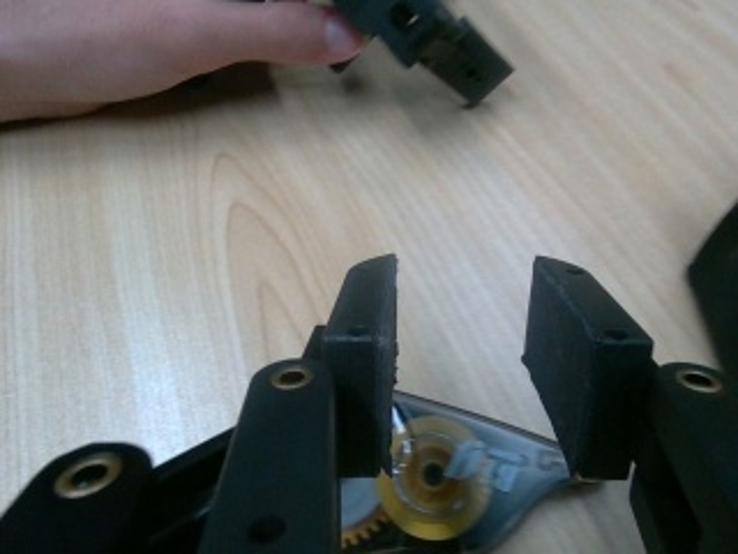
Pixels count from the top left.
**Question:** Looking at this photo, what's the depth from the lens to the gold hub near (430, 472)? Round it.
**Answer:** 13 centimeters

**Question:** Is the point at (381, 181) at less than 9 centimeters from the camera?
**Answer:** no

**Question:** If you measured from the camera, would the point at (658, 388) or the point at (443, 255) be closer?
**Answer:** the point at (658, 388)

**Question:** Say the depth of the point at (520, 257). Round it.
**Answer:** 18 centimeters

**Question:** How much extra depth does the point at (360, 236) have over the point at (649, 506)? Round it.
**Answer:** 12 centimeters

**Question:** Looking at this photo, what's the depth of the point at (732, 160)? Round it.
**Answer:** 21 centimeters

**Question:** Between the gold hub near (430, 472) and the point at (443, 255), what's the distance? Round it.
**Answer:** 8 centimeters

